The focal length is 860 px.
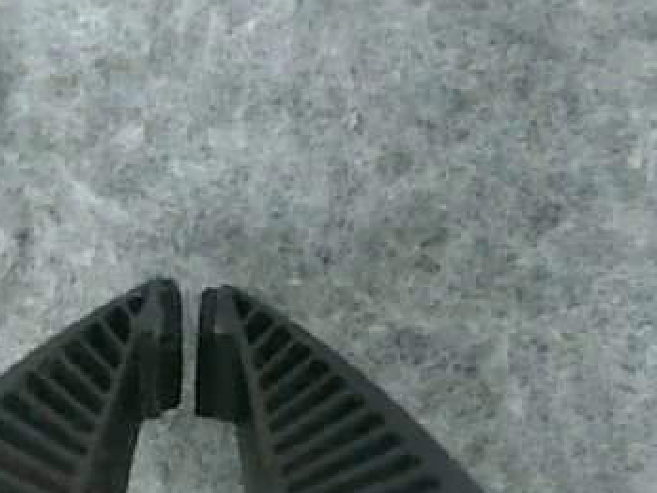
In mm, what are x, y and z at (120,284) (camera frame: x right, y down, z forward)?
(-34, 6, 138)

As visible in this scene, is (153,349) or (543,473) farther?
(543,473)

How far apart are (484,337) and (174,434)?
5.3 cm

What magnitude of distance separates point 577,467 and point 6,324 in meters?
0.10

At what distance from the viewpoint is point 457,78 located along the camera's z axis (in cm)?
14.8

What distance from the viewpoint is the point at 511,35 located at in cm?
15.0

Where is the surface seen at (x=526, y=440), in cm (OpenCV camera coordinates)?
(3.2, 3.1, 14.8)

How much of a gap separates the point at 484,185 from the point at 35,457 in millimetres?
86

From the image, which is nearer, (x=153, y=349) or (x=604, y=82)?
(x=153, y=349)

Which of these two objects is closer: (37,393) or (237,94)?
(37,393)

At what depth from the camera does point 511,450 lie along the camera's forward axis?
148 millimetres

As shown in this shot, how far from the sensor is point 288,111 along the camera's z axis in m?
0.14

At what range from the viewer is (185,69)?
0.461 ft

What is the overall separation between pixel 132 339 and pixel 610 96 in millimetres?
93

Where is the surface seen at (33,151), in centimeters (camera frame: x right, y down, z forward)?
(-4.8, -1.5, 13.6)

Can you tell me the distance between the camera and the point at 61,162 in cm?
13.7

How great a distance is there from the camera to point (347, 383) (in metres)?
0.11

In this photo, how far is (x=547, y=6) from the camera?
151mm

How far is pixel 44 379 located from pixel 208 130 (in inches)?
2.14

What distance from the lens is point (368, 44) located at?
0.478ft

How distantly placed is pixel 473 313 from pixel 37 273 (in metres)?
0.07
